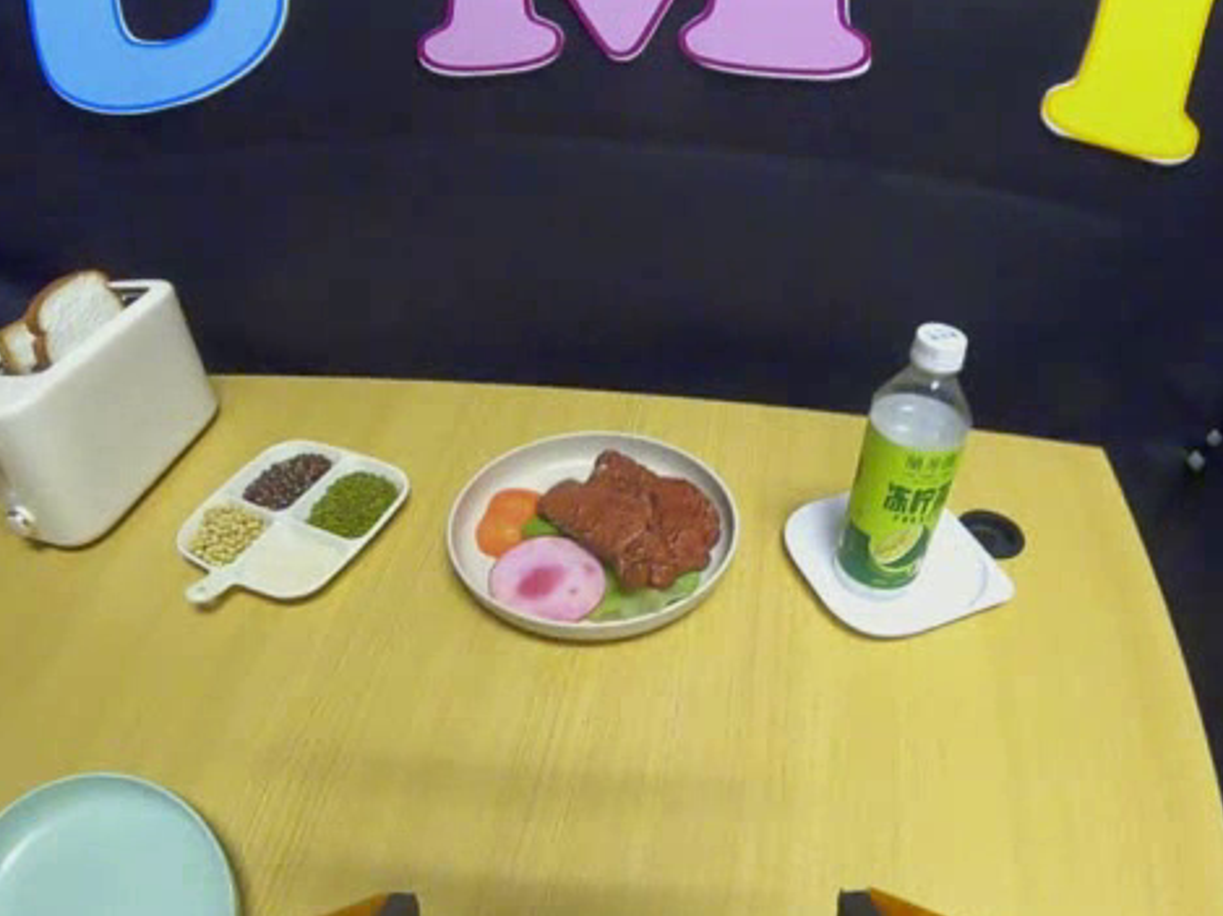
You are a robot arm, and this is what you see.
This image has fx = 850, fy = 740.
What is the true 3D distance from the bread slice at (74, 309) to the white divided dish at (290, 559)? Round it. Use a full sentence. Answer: The estimated distance from the white divided dish at (290, 559) to the bread slice at (74, 309) is 32 centimeters.
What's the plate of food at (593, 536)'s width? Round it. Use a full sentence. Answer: The plate of food at (593, 536) has a width of 20 centimeters.
